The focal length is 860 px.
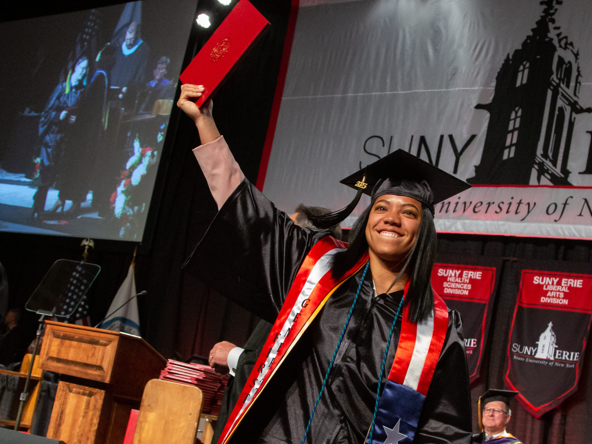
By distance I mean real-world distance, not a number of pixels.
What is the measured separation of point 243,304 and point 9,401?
6098mm

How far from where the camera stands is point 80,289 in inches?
353

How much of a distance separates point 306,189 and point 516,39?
2488 mm

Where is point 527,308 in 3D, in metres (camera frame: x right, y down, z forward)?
(2.05, 0.77, 7.45)

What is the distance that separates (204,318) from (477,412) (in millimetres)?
3929

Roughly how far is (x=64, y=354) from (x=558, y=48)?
5107 millimetres

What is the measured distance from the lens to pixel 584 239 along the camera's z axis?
7.06m

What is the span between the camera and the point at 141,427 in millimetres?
4097

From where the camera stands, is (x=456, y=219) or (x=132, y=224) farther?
(x=132, y=224)

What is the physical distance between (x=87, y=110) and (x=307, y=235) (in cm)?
895

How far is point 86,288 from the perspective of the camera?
9.04 metres

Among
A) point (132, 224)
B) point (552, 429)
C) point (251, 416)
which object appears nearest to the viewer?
point (251, 416)

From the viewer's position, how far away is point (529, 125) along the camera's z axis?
7521mm

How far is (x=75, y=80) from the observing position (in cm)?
1099

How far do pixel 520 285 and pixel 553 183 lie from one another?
961mm

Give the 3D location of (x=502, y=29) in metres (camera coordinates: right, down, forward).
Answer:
(1.90, -1.76, 7.92)

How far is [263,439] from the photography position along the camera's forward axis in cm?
189

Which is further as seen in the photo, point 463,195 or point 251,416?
point 463,195

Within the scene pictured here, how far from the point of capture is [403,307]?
1.96m

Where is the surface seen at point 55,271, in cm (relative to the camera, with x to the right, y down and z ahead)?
(-247, 52, 899)

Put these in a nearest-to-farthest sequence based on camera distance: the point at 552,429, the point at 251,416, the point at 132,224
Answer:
the point at 251,416
the point at 552,429
the point at 132,224

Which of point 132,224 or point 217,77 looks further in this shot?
point 132,224

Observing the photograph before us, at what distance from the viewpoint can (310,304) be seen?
1952 mm
